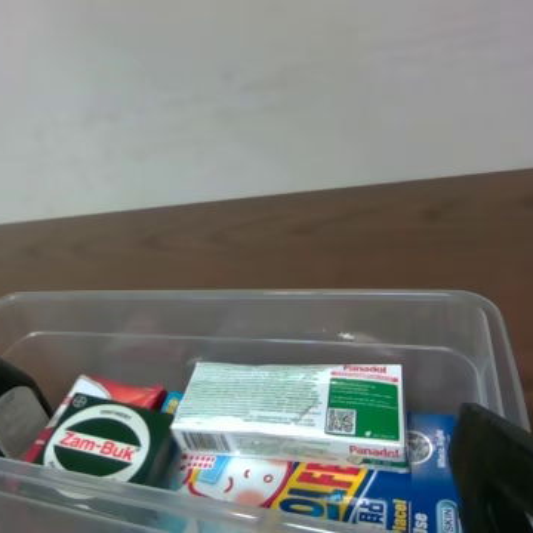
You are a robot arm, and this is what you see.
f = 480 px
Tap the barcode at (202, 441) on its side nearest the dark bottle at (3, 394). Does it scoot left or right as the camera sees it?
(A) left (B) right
B
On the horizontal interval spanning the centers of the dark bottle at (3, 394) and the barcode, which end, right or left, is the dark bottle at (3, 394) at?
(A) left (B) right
A
